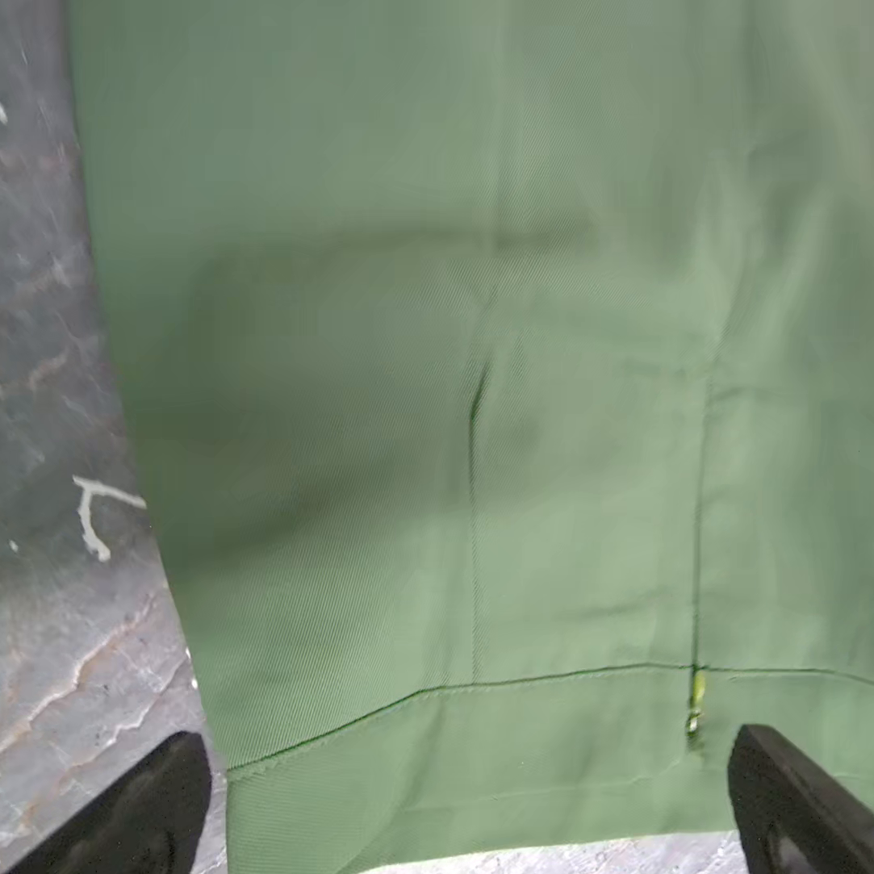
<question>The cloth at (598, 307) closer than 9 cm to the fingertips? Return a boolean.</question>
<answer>False</answer>
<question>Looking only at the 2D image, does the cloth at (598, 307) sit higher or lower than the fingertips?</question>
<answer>Higher</answer>
